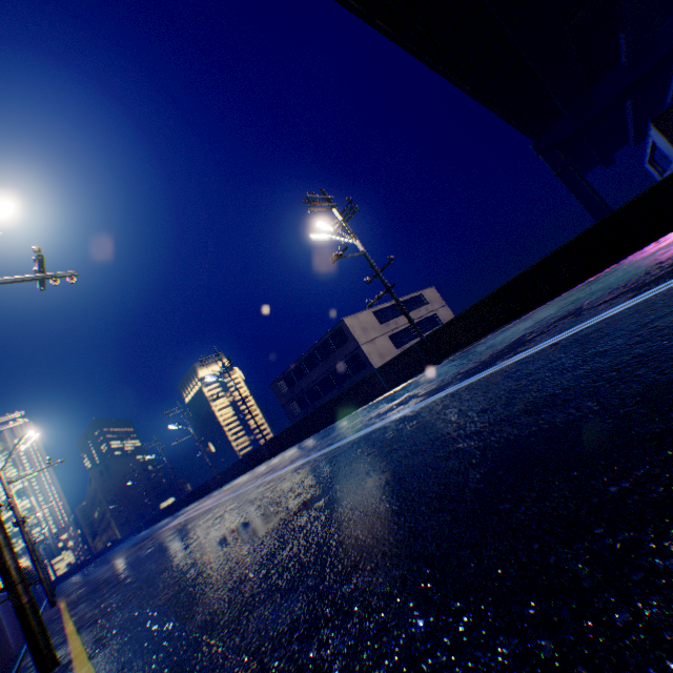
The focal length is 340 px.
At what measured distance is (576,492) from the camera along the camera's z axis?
1545 millimetres

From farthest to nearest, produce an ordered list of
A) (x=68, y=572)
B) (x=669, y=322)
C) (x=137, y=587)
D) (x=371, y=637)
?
(x=68, y=572), (x=137, y=587), (x=669, y=322), (x=371, y=637)

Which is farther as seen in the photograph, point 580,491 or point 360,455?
point 360,455

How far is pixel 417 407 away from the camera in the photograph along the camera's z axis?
6.71 m

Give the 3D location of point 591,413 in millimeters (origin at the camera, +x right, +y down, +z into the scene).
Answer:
(1646, 499, 2172)

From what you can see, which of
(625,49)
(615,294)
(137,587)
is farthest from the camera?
(625,49)

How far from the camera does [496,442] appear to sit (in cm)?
266

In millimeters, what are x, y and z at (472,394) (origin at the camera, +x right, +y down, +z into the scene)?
(1946, 834, 4809)

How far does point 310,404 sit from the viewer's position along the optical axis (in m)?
39.0

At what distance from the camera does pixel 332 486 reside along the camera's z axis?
4617 millimetres

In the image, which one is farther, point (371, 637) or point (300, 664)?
point (300, 664)

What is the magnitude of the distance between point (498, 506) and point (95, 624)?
7.07 meters

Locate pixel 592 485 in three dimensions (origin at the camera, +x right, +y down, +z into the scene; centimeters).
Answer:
(116, 68, 153)

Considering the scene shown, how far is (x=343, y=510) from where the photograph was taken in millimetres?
3340

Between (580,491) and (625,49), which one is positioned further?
(625,49)

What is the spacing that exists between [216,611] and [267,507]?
3443 mm

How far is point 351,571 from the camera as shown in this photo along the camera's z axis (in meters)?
2.09

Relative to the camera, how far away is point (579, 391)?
2623 mm

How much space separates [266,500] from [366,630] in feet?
20.3

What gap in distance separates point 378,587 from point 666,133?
77.0ft

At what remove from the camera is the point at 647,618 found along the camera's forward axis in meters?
0.90

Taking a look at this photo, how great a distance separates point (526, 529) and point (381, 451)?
346 cm

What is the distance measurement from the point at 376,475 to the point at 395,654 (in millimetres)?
2545
